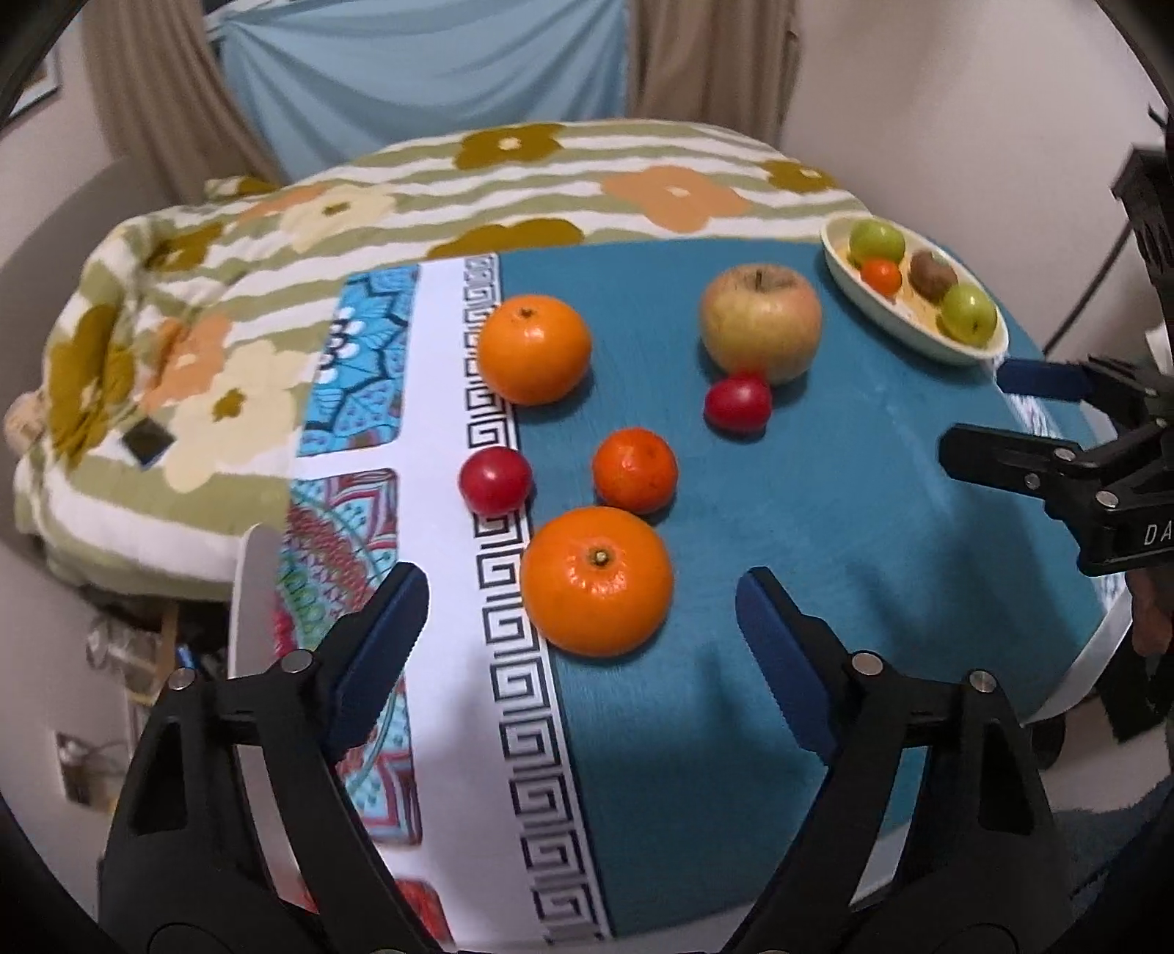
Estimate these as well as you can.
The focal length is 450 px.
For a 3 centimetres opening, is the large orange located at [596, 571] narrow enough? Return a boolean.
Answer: False
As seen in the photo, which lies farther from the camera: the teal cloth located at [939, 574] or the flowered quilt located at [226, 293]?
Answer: The flowered quilt.
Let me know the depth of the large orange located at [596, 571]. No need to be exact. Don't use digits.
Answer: Fifteen centimetres.
